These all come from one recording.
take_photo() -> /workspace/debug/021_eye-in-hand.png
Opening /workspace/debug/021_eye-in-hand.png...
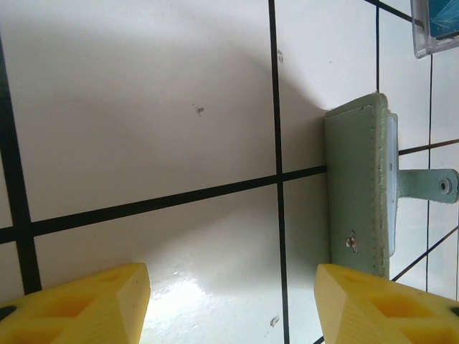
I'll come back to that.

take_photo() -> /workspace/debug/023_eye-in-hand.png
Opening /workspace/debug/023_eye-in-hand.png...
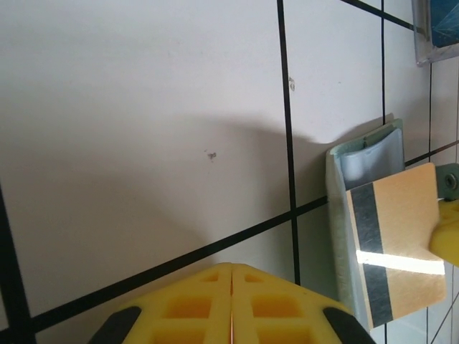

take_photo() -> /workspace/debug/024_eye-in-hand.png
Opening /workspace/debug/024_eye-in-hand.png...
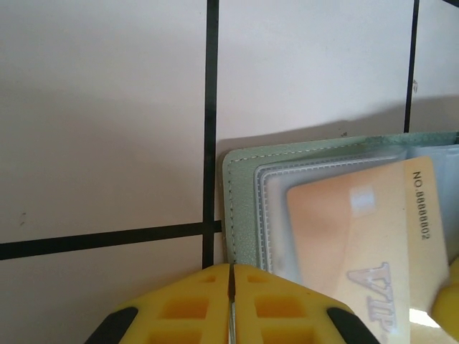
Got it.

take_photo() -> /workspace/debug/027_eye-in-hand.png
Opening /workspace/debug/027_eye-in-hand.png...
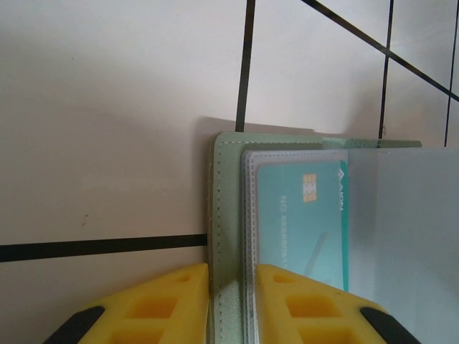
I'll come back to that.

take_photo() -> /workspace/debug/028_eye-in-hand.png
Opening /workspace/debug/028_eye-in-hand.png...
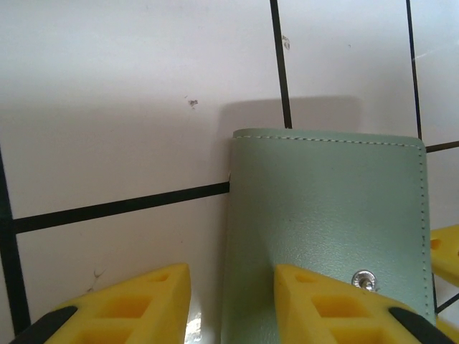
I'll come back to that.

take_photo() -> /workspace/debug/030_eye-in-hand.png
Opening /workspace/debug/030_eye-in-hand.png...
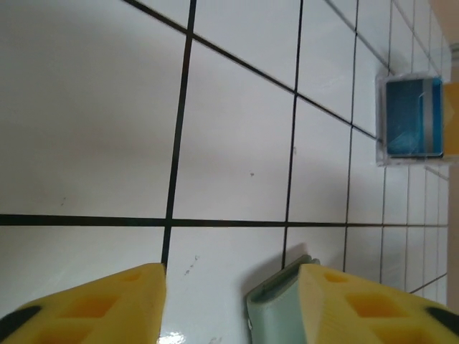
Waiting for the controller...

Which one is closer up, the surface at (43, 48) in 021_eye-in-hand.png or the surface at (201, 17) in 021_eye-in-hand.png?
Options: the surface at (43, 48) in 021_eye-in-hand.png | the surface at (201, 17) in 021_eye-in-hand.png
the surface at (43, 48) in 021_eye-in-hand.png

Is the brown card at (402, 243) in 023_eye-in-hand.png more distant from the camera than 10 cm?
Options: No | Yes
Yes

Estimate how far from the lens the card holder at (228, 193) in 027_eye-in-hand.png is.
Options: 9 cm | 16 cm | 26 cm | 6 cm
9 cm

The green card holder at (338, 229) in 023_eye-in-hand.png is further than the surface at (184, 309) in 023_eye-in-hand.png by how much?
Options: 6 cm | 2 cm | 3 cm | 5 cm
6 cm

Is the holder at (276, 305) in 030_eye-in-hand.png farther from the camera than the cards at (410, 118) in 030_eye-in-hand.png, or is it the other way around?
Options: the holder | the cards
the cards

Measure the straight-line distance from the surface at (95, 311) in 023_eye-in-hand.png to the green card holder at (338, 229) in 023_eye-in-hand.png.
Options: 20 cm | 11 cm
11 cm

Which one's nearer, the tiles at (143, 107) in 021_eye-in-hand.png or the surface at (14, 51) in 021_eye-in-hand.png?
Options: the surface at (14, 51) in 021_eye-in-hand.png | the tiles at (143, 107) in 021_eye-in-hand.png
the surface at (14, 51) in 021_eye-in-hand.png

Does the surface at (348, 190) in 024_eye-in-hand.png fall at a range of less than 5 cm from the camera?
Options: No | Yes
No

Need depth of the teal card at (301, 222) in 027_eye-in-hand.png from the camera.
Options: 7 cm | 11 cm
11 cm

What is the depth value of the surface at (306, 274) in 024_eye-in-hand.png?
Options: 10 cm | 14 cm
10 cm

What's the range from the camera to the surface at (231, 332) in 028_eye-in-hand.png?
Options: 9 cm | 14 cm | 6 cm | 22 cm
9 cm

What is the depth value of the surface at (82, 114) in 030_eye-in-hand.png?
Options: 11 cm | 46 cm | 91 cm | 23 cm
11 cm

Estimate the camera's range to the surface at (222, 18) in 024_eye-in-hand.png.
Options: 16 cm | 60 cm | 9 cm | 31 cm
9 cm

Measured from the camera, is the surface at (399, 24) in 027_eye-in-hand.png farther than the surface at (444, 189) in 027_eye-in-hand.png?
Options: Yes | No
Yes

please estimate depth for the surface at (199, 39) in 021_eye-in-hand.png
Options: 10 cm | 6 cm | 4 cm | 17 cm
10 cm

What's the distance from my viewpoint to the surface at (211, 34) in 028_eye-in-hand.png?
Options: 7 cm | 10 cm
10 cm

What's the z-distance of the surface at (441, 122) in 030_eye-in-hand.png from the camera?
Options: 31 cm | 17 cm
31 cm

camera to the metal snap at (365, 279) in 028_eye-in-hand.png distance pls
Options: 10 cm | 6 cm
10 cm

